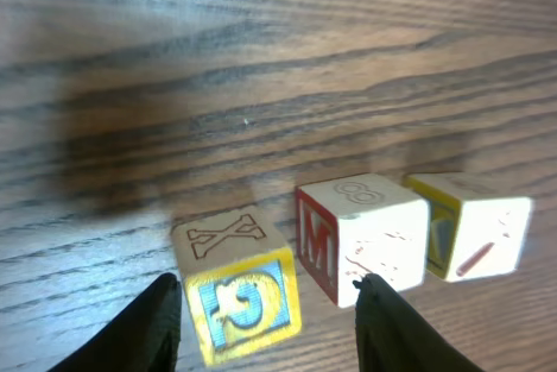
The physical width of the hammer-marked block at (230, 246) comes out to 29 millimeters.
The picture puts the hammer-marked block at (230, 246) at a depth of 106 millimeters.
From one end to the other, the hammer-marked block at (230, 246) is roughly 41 millimeters.
